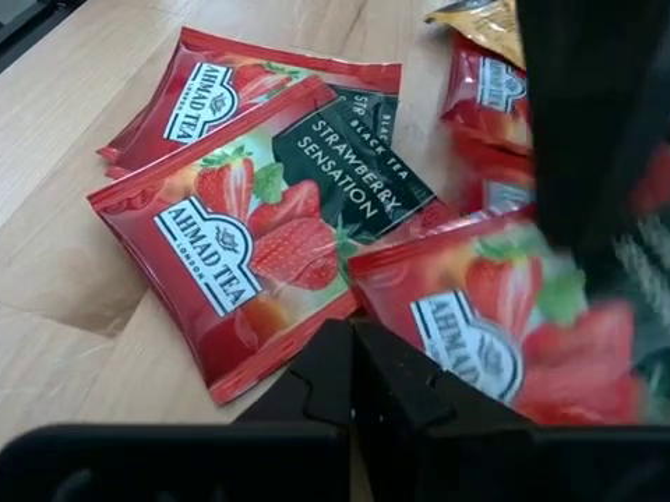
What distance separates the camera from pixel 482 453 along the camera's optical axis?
0.04m

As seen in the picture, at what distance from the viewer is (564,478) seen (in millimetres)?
38

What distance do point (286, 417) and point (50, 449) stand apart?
3.1 centimetres

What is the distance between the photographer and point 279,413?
6.1cm

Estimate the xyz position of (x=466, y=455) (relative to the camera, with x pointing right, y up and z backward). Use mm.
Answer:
(14, -21, -48)

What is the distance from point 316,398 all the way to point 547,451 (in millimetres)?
35

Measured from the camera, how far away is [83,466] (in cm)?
3.5

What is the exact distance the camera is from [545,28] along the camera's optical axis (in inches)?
3.56

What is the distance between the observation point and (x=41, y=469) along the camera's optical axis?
0.113ft

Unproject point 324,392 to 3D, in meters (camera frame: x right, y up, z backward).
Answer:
(-0.002, -0.021, -0.067)

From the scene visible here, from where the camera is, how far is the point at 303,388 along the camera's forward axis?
0.07 meters

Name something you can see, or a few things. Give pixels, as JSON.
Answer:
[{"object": "red sachets", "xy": [254, 246]}]

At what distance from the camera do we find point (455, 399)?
6.7 cm
